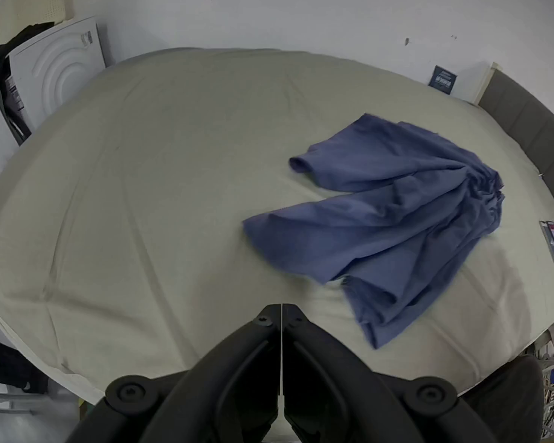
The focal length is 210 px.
Q1. Guess how far the point at column 415, row 290 is from the lens.
A1. 0.192m, roughly.

Q2. Guess how far the point at column 341, row 90 is from the lens.
A2. 0.466m, roughly.

Q3. Guess how far the point at column 206, row 177 is from the lens.
A3. 0.264m, roughly.

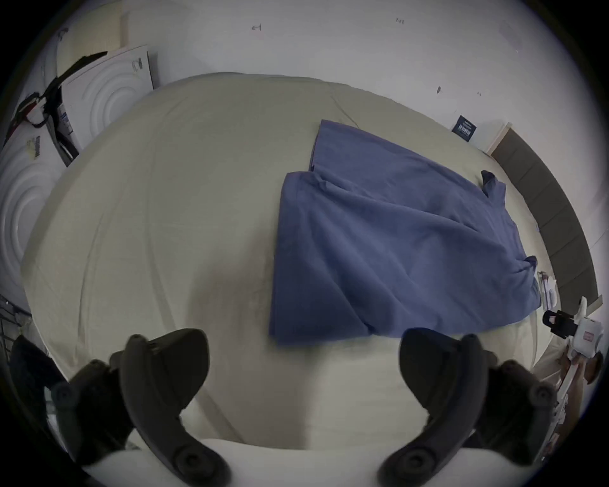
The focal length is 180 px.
Q4. Guess how far the point at column 416, row 270 is from the lens.
A4. 0.164m, roughly.

Q5. Guess how far the point at column 457, row 288 is from the lens.
A5. 0.161m, roughly.

Q6. Guess how far the point at column 393, row 168 is from the lens.
A6. 0.247m, roughly.

